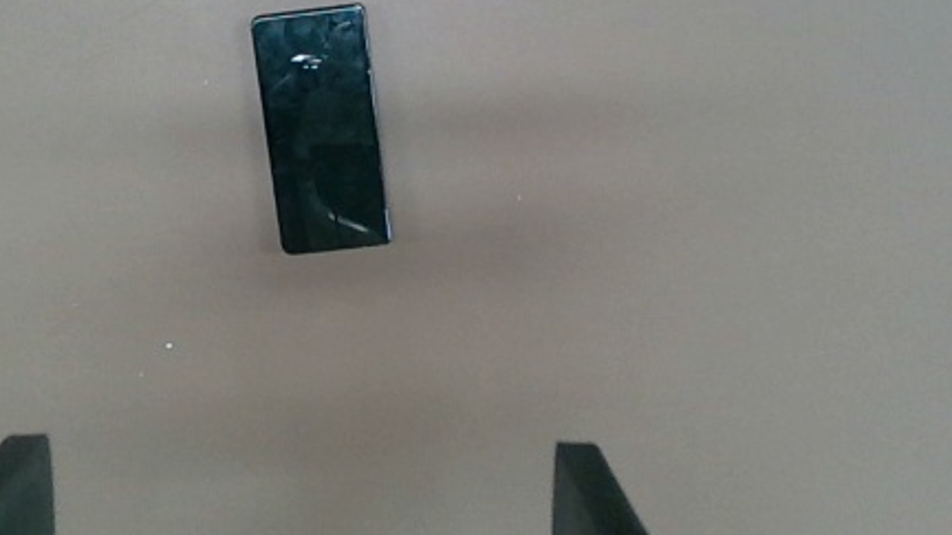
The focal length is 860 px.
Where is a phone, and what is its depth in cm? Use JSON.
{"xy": [309, 53], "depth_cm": 54.2}
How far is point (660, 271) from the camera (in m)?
0.579
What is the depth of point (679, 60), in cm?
55.1
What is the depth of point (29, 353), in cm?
57.9
